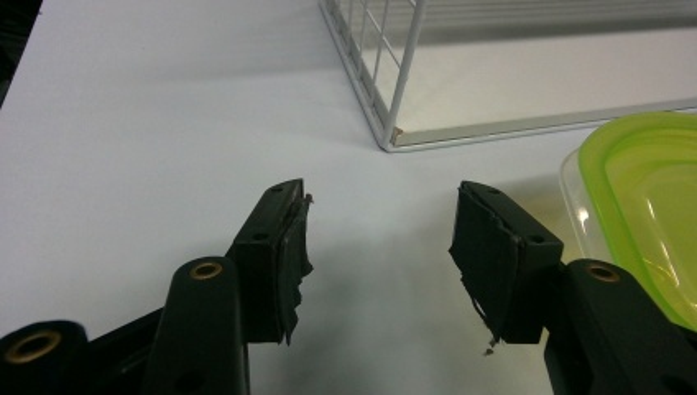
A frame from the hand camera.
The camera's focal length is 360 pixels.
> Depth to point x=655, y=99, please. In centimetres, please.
Estimated at 21.8cm.
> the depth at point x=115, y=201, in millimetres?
That's 154mm.
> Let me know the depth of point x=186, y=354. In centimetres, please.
Estimated at 5.1cm.
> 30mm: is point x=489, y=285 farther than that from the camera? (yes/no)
yes
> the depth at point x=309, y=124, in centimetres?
Roughly 19.3cm.
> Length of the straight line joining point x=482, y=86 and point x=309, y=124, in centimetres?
Estimated: 10.3cm.
